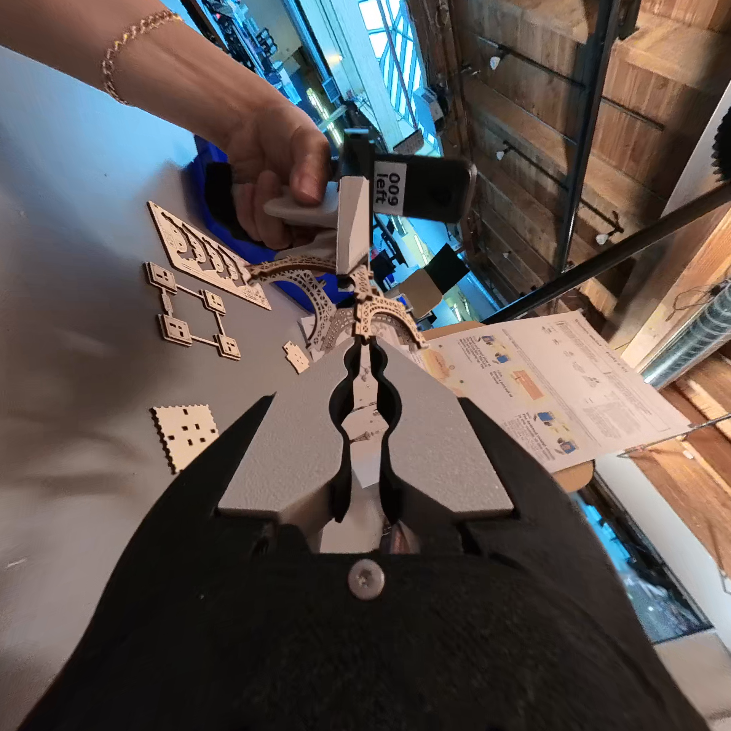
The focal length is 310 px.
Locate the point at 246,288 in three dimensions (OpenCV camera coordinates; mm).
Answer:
(-165, -107, 427)

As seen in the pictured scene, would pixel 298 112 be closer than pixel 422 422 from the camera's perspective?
No

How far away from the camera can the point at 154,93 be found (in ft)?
0.691

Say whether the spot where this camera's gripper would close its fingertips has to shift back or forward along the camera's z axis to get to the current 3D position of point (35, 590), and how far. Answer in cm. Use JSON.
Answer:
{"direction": "back", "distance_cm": 3.3}

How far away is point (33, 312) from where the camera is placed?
6.76 inches

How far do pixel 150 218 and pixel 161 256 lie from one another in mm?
53

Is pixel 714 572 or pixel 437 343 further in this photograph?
pixel 714 572

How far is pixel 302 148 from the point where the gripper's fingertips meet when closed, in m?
0.132

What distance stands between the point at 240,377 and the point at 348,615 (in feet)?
0.959

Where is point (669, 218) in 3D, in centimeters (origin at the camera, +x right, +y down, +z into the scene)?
(79.4, -38.5, 80.2)

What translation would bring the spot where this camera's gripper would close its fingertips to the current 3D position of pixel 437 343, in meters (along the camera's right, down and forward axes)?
(0.138, -0.027, 0.433)

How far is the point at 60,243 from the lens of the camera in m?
0.210

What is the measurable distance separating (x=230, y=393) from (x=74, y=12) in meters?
0.260

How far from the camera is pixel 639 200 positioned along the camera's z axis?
3032 millimetres

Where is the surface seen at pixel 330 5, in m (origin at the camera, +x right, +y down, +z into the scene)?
(-0.525, -5.358, 4.570)

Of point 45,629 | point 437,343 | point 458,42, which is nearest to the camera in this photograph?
point 45,629

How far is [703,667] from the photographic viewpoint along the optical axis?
4.793 m

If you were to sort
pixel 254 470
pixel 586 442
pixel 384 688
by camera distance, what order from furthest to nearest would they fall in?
pixel 586 442 > pixel 254 470 > pixel 384 688

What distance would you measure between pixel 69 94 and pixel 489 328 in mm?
652

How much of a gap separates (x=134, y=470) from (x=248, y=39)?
6524mm

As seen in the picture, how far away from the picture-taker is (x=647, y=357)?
11.835 feet

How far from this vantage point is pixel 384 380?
0.336 ft

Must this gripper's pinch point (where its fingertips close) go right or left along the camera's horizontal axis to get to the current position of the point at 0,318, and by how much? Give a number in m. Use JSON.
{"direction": "left", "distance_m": 0.187}

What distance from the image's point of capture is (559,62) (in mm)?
3147

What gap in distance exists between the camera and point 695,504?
4.836 meters

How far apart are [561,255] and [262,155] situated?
16.636 ft

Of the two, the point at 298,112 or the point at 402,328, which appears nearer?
the point at 402,328
